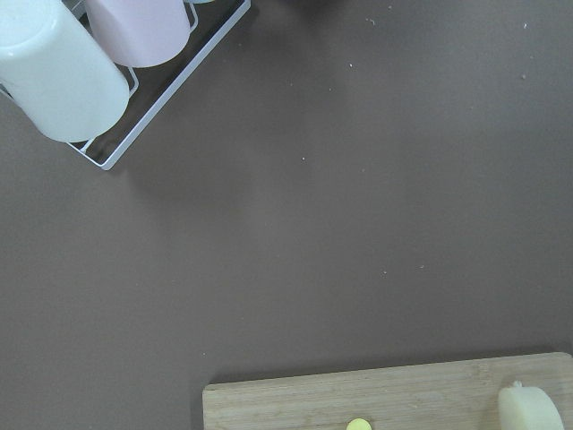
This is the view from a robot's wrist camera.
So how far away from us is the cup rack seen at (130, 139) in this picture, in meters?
Roughly 0.397 m.

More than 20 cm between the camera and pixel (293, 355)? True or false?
true

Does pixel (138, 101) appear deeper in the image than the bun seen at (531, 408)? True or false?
true

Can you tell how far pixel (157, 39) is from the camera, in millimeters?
About 308 mm.

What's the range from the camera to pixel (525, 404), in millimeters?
Depth: 328 mm.

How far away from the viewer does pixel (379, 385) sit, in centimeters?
Depth: 35.9 cm.

